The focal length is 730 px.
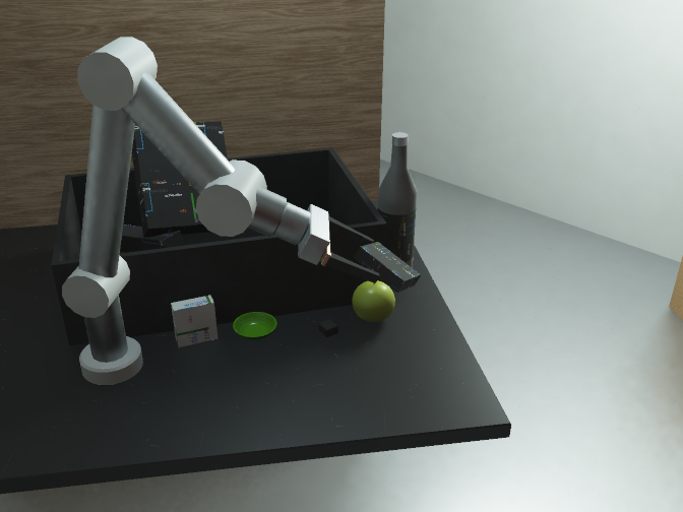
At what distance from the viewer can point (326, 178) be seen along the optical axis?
5.619 ft

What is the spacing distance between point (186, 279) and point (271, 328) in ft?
0.591

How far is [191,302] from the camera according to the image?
1.286 meters

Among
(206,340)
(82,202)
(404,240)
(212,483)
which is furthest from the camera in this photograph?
(212,483)

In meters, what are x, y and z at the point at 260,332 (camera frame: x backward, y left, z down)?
(-1.337, 0.149, 0.142)

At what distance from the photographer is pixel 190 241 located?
1.645 metres

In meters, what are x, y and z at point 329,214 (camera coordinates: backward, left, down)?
(-1.753, 0.028, -0.099)

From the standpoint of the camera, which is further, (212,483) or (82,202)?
(212,483)

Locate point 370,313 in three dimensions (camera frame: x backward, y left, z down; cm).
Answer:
(-133.8, -5.3, 10.5)

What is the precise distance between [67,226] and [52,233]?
0.326 metres

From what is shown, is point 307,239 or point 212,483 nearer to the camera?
point 307,239

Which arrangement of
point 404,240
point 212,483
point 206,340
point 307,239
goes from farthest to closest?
point 212,483
point 404,240
point 206,340
point 307,239

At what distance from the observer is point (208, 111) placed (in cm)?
182.4

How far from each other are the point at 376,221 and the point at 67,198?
2.063ft

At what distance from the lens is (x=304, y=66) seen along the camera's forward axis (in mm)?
1811

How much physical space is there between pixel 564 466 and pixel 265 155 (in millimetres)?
1377

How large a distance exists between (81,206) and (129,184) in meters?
0.117

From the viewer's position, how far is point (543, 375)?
265.8 centimetres

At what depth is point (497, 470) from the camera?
7.403 ft

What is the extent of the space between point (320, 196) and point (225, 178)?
0.764 m

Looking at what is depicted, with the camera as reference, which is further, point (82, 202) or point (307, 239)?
point (82, 202)

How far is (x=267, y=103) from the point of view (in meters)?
1.841

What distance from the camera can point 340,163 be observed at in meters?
1.611
